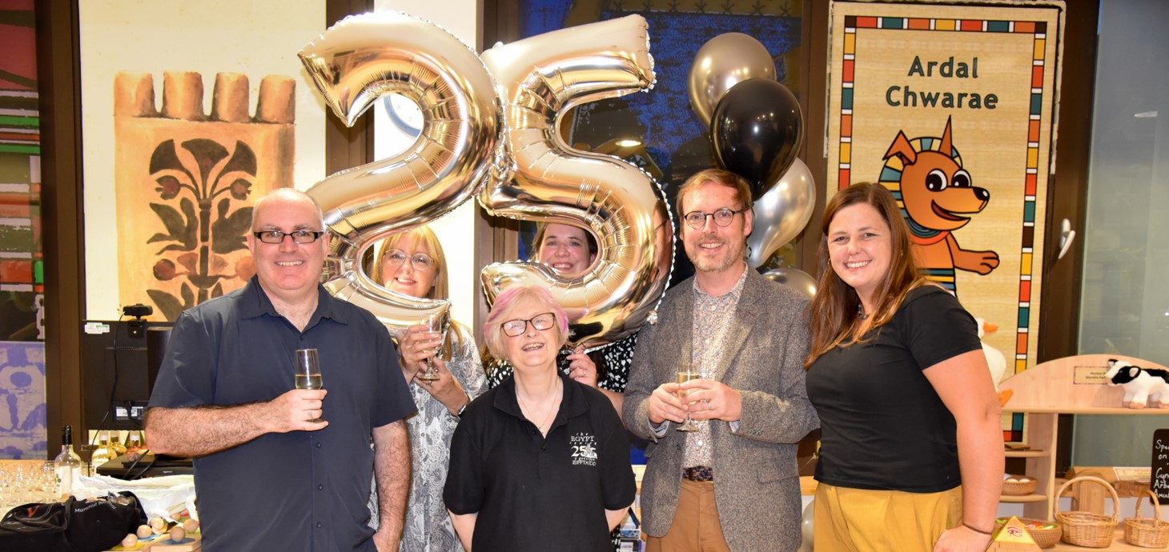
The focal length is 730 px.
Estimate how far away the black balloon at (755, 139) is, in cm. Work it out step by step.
Edge pixels: (792, 93), (719, 167)
True size: about 30.6 cm
Apparent size = sqrt((792 - 719)^2 + (167 - 93)^2) = 104 px
Distance from the camera = focal length * true size / apparent size = 730 * 30.6 / 104 = 214.8 cm
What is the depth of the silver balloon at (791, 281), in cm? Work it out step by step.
Edge pixels: (766, 271), (815, 295)
True size: about 19.2 cm
Apparent size = sqrt((815 - 766)^2 + (295 - 271)^2) = 55 px
Distance from the camera = focal length * true size / apparent size = 730 * 19.2 / 55 = 254.8 cm
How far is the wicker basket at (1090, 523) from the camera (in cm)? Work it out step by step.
Edge pixels: (1086, 475), (1086, 547)
True size: about 29.4 cm
Apparent size = 547 - 475 = 72 px
Distance from the camera = focal length * true size / apparent size = 730 * 29.4 / 72 = 298.1 cm
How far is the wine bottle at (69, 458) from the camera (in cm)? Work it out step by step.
Edge pixels: (68, 425), (65, 498)
True size: about 25.6 cm
Apparent size = sqrt((68 - 65)^2 + (498 - 425)^2) = 73 px
Distance from the camera = focal length * true size / apparent size = 730 * 25.6 / 73 = 256.0 cm
